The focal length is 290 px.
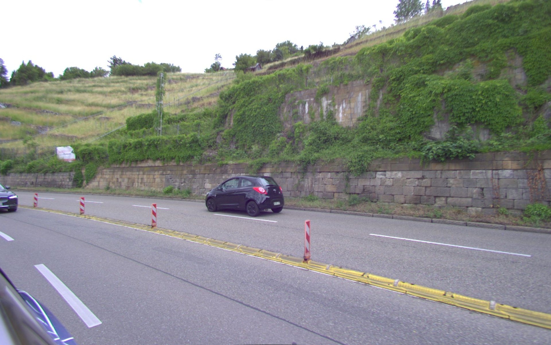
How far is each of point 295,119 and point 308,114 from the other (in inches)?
30.7

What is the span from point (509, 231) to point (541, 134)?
2.98m

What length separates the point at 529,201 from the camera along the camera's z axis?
317 inches

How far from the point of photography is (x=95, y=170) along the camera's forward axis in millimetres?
25094

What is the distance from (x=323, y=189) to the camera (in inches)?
489

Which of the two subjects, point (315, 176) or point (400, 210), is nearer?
point (400, 210)

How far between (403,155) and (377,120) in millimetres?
2448

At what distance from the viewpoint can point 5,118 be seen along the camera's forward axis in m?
53.4

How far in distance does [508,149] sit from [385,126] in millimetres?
4159

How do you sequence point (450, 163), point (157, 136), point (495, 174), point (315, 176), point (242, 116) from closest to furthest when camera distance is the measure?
1. point (495, 174)
2. point (450, 163)
3. point (315, 176)
4. point (242, 116)
5. point (157, 136)

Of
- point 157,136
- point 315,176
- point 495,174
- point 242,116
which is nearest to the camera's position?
point 495,174

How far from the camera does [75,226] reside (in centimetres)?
934

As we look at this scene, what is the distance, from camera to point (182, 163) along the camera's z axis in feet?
62.3

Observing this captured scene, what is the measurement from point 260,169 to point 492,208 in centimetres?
950

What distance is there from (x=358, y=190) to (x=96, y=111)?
57405 millimetres

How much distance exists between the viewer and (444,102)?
10038 mm

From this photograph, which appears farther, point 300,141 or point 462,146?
point 300,141

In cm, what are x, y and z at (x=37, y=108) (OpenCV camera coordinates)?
(-4670, -1224, 5723)

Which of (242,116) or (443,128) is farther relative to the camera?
(242,116)

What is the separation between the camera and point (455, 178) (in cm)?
932

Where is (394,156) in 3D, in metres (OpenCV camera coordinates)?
(4.61, -0.54, 10.69)

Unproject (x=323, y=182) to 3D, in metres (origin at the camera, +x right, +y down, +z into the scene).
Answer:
(2.29, 0.49, 12.47)

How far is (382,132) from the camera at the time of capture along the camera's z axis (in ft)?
39.0
